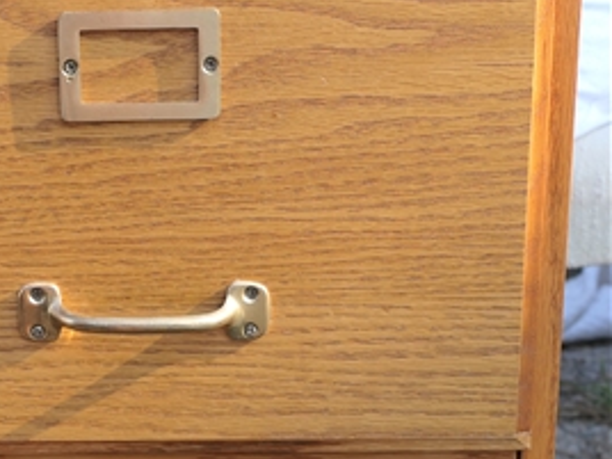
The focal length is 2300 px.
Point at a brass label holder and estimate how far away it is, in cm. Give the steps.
Position in the image: (140, 23)
Edges: (58, 67), (220, 62)
Apparent span = √((220 - 58)² + (67 - 62)²) = 162 px
Physical span ≈ 8.2 cm
Distance = focal length · physical span / apparent span = 2300 · 8.2 / 162 = 116.4 cm
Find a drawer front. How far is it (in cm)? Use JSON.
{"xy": [140, 204], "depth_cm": 118.5}
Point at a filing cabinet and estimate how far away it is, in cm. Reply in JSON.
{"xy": [151, 414], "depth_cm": 122.1}
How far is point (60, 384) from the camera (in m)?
1.216
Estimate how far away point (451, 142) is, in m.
1.171
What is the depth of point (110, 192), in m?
1.185
